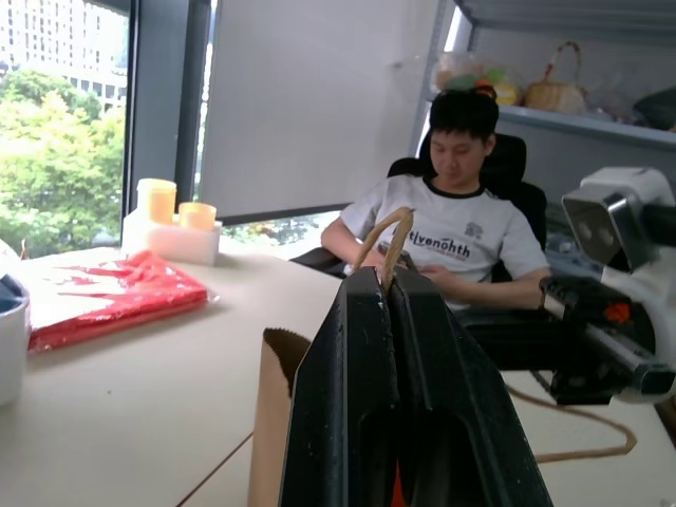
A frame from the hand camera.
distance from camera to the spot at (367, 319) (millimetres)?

70 mm.

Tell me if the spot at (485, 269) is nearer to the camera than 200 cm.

Yes.

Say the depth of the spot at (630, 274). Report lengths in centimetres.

19.0 cm.

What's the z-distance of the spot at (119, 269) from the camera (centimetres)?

54.6 cm.

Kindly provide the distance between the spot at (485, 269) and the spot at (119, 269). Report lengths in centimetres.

88.9 cm.

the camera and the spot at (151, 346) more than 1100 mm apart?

No.

